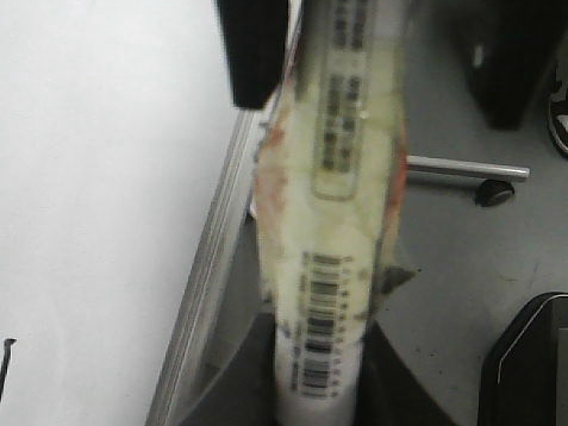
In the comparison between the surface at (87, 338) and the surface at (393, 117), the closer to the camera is the surface at (393, 117).
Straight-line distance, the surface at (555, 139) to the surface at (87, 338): 1100 mm.
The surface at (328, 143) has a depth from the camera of 78 mm.
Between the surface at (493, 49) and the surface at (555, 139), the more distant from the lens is the surface at (555, 139).
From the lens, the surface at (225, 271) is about 295 mm away.
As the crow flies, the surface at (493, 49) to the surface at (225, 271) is 233 mm.
